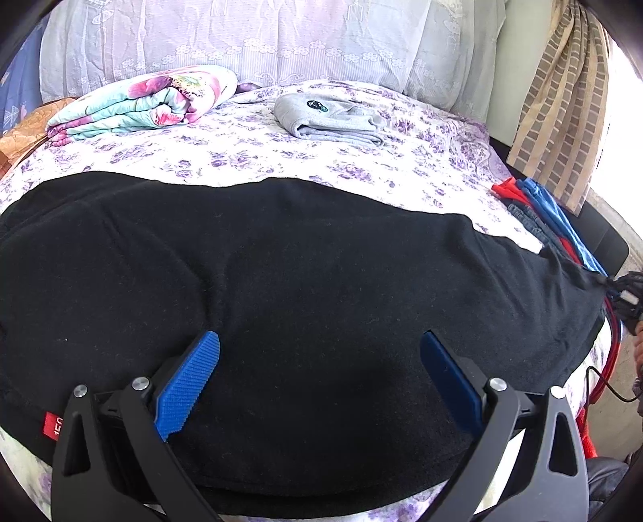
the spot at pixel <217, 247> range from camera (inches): 5.4
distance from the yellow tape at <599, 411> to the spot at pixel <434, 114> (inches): Not in frame.
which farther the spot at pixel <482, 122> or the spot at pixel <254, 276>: spot at pixel <482, 122>
